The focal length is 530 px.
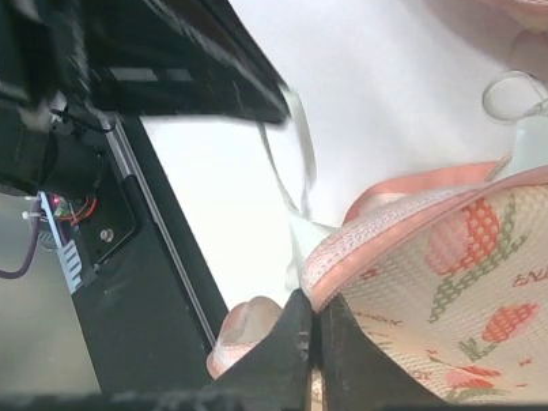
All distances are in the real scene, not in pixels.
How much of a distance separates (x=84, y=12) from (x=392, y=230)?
12.4 centimetres

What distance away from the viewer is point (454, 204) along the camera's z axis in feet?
0.451

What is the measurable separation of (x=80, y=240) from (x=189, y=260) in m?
0.147

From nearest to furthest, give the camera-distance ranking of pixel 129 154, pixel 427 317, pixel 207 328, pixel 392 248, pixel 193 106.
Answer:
pixel 392 248
pixel 427 317
pixel 193 106
pixel 207 328
pixel 129 154

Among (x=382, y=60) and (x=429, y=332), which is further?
(x=382, y=60)

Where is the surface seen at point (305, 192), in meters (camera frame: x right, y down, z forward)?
(0.027, -0.010, 0.447)

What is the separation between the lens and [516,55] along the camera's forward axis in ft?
1.234

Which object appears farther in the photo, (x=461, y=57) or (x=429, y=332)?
(x=461, y=57)

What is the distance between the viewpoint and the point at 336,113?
1.496ft

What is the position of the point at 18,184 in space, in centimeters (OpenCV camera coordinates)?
(-23.6, -1.9, 51.6)

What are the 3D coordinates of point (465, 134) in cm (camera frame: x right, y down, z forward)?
(14.4, -5.3, 39.0)

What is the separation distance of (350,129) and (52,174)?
0.297m

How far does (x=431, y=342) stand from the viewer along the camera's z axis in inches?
6.45

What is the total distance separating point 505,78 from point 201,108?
0.858 feet

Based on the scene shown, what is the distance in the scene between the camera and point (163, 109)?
218mm

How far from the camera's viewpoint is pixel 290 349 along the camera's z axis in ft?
0.323

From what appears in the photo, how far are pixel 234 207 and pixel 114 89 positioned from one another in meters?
0.287

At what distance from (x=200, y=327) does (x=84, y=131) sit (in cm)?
26.7

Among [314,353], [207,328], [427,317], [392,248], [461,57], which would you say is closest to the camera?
[314,353]

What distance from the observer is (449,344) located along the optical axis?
6.60 inches

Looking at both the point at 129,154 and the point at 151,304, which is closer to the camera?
the point at 151,304

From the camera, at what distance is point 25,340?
0.605m

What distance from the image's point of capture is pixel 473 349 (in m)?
0.173
